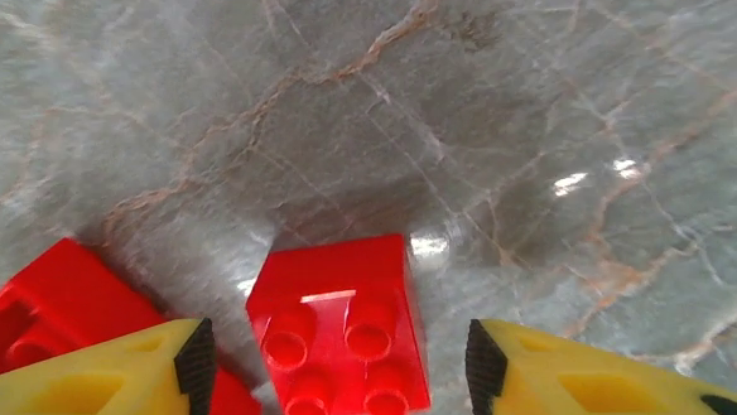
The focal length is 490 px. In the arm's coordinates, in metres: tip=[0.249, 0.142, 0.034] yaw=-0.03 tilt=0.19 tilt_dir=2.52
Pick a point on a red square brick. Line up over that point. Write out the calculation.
Red square brick: at (340, 343)
Where the gripper would land: (340, 341)
Offset right in the image ≈ 0.000 m
Offset up in the image ≈ -0.003 m
Image right, in the arm's axes = (cos(yaw), sin(yaw)) = (cos(-0.03), sin(-0.03)) = (1.000, -0.030)
Image up, in the arm's axes = (-sin(yaw), cos(yaw)) = (0.030, 1.000)
Move = offset right · image right + offset up · image up = 0.000 · (1.000, -0.030) + (-0.003) · (0.030, 1.000) = (0.000, -0.003) m
New position = tip + move = (0.249, 0.142) + (0.000, -0.003) = (0.249, 0.139) m
Length of the move = √(0.000² + (-0.003)²) = 0.003 m
Lined up before the move (within 0.02 m)? 0.003 < 0.02, so yes
